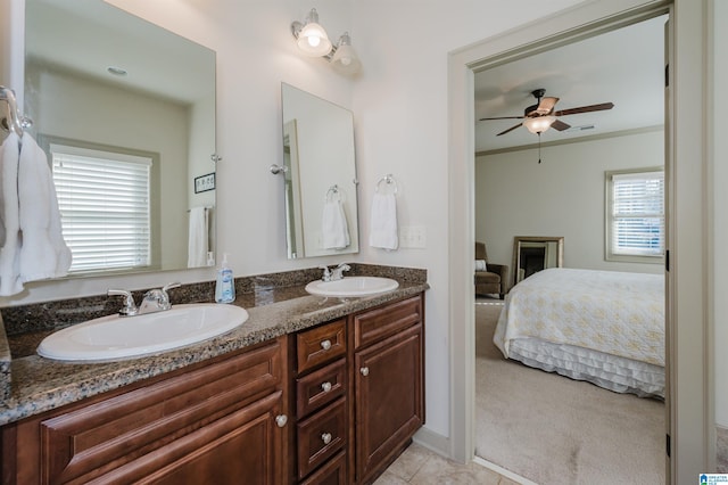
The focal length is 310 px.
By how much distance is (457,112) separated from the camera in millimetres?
1667

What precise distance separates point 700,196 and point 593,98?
3066 mm

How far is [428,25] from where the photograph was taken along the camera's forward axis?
5.83ft

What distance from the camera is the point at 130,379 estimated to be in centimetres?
70

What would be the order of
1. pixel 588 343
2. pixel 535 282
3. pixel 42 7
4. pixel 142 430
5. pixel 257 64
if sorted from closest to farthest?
pixel 142 430, pixel 42 7, pixel 257 64, pixel 588 343, pixel 535 282

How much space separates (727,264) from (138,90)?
2.29m

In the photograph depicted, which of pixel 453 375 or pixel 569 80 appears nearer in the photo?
pixel 453 375

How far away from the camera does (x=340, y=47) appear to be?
1.87m

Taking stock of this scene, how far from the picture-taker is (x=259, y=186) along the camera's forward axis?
163 cm

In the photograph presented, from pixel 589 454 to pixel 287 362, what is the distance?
5.91 ft

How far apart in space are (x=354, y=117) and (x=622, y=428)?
2605mm

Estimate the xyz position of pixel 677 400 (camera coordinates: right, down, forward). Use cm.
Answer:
(119, 60, 120)

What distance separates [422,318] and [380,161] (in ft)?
3.30

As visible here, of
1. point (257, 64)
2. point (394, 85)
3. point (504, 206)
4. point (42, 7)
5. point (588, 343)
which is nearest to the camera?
point (42, 7)

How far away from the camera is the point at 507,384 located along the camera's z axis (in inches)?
97.5

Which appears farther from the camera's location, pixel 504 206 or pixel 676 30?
pixel 504 206

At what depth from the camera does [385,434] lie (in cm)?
152

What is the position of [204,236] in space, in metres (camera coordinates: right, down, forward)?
(-0.72, -0.03, 1.41)

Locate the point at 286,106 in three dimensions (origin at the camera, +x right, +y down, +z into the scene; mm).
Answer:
(-428, -747, 1727)

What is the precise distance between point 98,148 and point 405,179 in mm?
1432

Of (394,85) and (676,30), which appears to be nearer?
(676,30)

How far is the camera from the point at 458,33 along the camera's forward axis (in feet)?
5.49

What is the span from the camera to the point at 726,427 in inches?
44.6
